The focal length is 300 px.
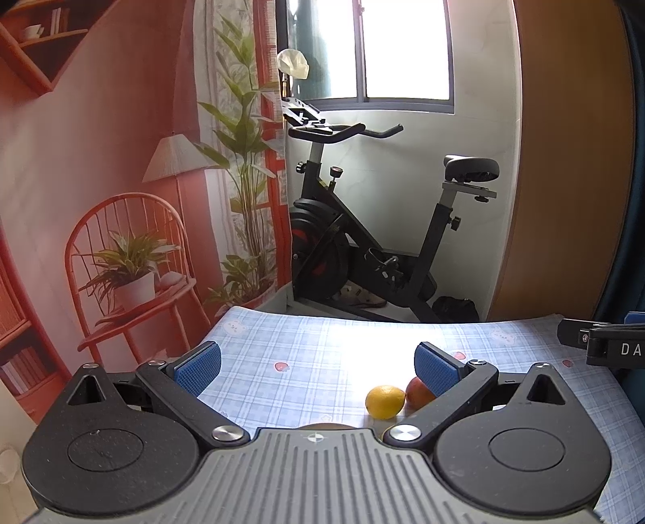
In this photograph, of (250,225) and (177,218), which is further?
(250,225)

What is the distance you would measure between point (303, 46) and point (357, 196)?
1.001 meters

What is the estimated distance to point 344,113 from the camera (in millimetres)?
1325

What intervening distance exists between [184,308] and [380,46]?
1.542 metres

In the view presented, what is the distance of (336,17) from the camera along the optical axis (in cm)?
123.1

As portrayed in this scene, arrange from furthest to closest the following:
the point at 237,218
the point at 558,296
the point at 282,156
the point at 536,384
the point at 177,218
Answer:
the point at 282,156, the point at 237,218, the point at 177,218, the point at 558,296, the point at 536,384

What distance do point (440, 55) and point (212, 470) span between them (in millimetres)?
1637

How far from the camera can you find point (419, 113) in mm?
1128

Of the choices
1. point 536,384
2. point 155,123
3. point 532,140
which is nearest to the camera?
point 536,384

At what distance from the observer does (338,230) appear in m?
1.275

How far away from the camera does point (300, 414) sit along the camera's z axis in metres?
0.449

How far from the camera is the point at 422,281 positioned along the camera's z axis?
117.2 cm

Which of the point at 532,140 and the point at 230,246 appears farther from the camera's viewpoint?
the point at 230,246

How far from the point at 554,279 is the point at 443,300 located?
32.10 inches

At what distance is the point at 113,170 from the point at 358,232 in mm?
950

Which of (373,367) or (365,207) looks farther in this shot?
(365,207)

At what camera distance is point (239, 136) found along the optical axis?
0.954 m

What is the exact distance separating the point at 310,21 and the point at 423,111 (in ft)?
3.143

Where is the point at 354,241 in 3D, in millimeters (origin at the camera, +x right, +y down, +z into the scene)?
(171, -137, 1278)

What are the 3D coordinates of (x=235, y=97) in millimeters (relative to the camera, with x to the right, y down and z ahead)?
(-275, -607, 887)

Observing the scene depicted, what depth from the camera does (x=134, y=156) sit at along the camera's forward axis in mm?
670

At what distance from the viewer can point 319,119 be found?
119.3cm

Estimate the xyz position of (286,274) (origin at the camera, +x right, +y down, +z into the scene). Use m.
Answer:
(-0.134, 0.005, 1.381)
